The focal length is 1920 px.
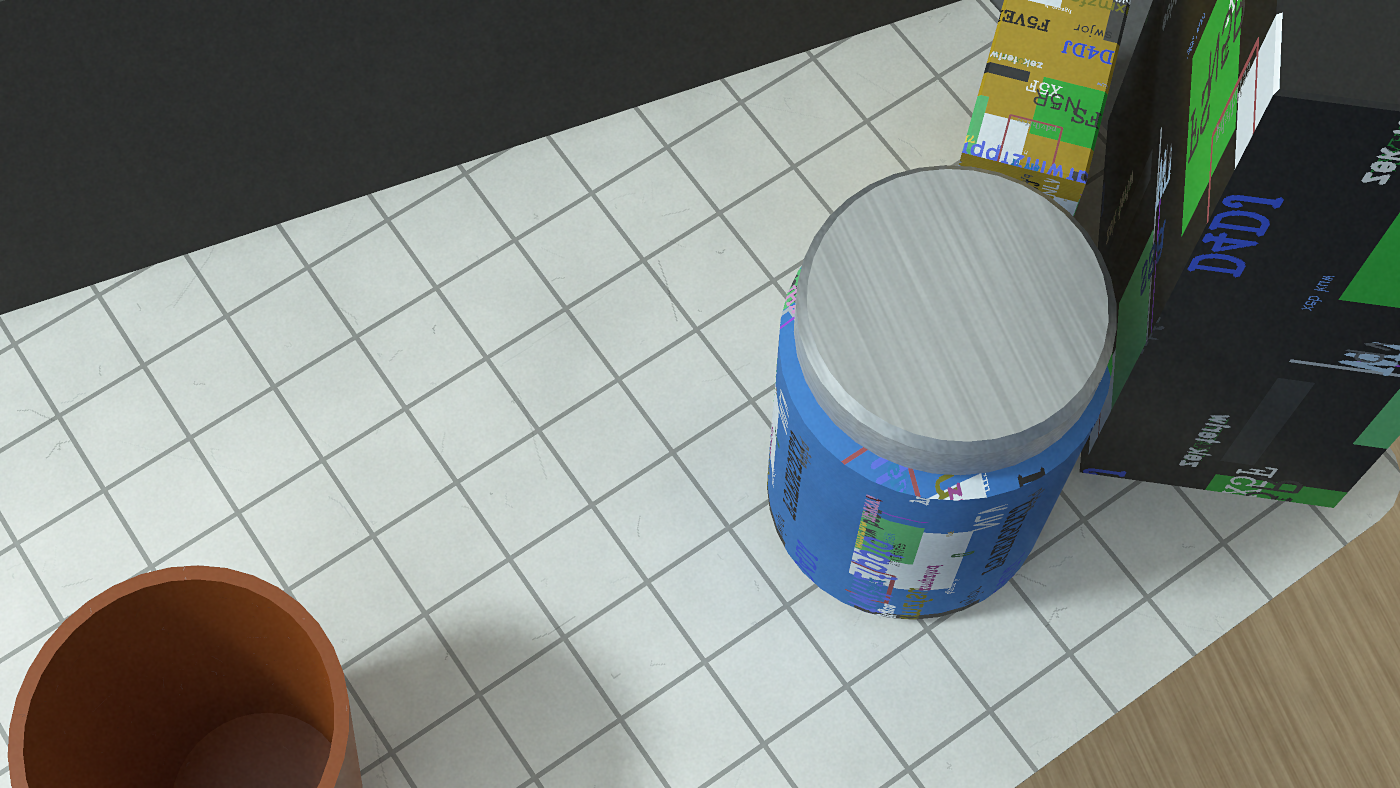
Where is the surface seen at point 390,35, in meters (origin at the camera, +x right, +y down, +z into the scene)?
(-0.073, -0.084, 0.453)

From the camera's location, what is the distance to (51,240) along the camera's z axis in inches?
18.80

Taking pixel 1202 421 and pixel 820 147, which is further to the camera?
pixel 820 147

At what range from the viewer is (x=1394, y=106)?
31.5cm

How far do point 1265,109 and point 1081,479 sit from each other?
0.17m

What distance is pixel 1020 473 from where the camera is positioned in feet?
1.25

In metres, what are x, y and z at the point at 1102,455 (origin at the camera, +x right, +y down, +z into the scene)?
(0.098, 0.015, 0.468)

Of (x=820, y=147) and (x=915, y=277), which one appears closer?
(x=915, y=277)

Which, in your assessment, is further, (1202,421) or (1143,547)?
(1143,547)

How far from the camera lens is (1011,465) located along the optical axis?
1.238 feet

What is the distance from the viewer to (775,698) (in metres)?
0.46

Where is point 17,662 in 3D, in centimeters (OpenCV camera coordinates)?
(-16.4, 6.5, 46.4)

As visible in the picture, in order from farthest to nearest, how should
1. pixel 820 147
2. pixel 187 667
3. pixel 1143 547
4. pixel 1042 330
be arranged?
pixel 820 147 → pixel 1143 547 → pixel 187 667 → pixel 1042 330

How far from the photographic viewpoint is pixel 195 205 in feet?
1.60

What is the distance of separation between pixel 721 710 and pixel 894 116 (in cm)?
17.0

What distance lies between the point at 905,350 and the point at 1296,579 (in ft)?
0.51

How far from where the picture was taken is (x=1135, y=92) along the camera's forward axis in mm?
475

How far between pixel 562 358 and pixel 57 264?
130mm

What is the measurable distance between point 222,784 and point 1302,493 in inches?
10.56

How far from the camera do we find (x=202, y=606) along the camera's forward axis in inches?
15.82

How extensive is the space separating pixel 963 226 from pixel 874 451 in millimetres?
49

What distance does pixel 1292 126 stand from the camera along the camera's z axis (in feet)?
1.06

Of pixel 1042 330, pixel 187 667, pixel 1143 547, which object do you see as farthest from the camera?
pixel 1143 547
